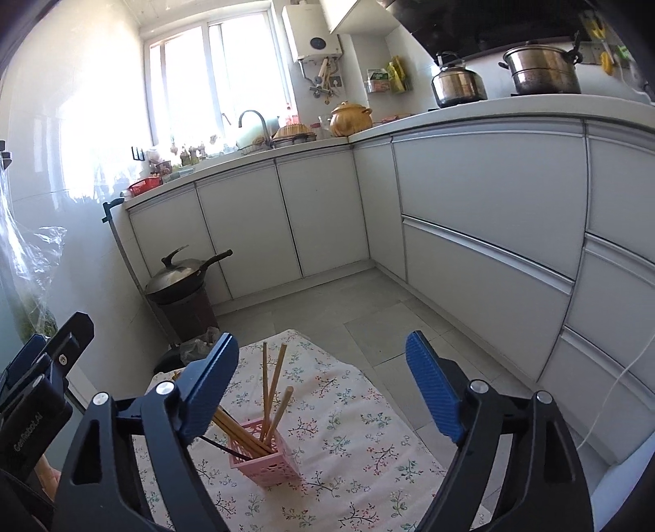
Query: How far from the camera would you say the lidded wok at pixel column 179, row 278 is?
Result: 901 millimeters.
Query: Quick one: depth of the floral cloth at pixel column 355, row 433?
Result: 367 millimeters.
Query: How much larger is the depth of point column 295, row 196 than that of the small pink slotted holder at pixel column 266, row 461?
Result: 962 millimeters.
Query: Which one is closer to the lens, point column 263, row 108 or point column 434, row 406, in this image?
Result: Point column 434, row 406.
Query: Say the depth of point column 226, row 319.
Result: 1309 millimeters.
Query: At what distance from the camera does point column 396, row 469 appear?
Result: 287 millimeters.
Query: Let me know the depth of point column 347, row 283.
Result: 1430 millimeters.
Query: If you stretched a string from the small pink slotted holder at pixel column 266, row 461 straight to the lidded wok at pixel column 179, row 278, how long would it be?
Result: 846 millimeters.
